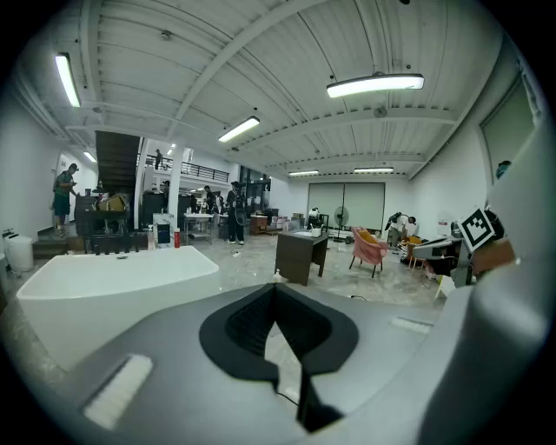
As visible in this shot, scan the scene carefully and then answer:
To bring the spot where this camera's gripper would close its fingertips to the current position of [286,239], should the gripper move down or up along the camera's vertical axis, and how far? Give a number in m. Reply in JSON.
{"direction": "down", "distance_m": 0.176}

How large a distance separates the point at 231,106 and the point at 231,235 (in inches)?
125.50

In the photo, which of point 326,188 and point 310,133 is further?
point 326,188

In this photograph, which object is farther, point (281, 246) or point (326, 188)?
point (326, 188)

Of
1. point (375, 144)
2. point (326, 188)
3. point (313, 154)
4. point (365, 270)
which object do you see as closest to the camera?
point (365, 270)

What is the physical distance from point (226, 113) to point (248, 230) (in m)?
4.29

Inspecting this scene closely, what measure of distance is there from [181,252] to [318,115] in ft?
10.10

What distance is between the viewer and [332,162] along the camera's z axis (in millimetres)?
3887

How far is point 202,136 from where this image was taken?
2981 mm

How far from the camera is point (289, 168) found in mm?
4940

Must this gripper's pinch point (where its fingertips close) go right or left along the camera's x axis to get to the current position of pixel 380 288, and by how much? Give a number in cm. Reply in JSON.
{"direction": "right", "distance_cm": 165.0}

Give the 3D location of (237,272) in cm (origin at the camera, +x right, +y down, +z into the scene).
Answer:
(-59.4, 84.7, 202.3)

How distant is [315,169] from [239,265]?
4450 mm

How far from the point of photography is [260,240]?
4494 millimetres

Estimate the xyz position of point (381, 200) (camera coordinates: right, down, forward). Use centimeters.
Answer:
(442.6, -83.9, 448.4)

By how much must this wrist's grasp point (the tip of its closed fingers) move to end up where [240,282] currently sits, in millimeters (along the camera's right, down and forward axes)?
(-486, 829, 1618)

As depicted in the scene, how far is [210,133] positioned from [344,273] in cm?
437.3

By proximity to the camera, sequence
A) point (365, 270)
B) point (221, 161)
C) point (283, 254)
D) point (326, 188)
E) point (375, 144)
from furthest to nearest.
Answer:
1. point (221, 161)
2. point (326, 188)
3. point (375, 144)
4. point (365, 270)
5. point (283, 254)

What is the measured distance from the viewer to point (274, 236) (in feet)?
17.16

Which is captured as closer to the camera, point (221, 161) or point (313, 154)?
point (313, 154)

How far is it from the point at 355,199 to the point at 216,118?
18.319ft

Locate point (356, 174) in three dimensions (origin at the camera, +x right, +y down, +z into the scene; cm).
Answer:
(347.0, -195.7, 482.7)

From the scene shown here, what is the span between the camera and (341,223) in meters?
5.05

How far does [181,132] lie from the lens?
262.8 cm

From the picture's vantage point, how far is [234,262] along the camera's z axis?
2392 millimetres

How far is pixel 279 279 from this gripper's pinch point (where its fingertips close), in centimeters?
163.2

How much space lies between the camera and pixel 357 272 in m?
2.22
